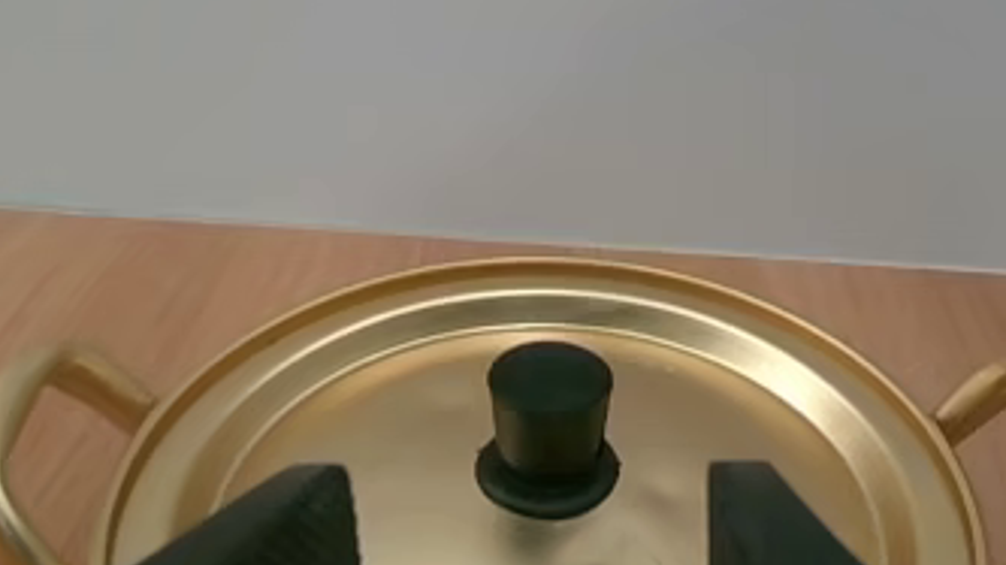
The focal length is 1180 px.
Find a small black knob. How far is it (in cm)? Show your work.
Position in the image: (548, 466)
Edges: (548, 342), (548, 518)
Size in pixels = 518 − 342 = 176 px
Actual size ≈ 3.3 cm
Distance = focal length × actual size ÷ size in pixels = 1180 × 3.3 ÷ 176 = 22.1 cm
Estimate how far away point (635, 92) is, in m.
0.417
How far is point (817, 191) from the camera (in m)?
0.439
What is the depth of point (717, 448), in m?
0.244
